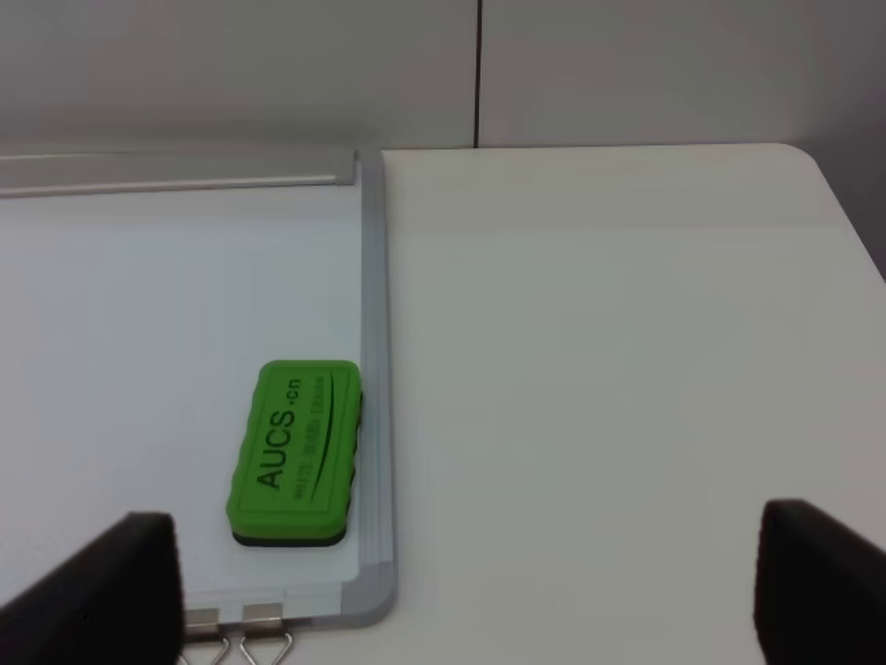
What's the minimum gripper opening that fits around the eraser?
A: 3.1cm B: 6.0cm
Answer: B: 6.0cm
